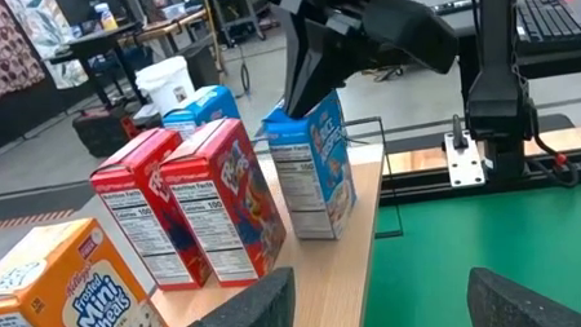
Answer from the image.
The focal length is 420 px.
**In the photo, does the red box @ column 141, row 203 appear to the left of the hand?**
yes

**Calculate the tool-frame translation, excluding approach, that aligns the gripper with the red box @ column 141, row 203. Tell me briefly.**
Go 166 mm left and 47 mm down.

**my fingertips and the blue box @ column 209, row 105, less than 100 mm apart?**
no

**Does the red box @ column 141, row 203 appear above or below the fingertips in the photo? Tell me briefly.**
The red box @ column 141, row 203 appears above the fingertips in the photo.

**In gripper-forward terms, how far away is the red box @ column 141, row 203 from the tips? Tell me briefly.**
Approx. 204 mm.

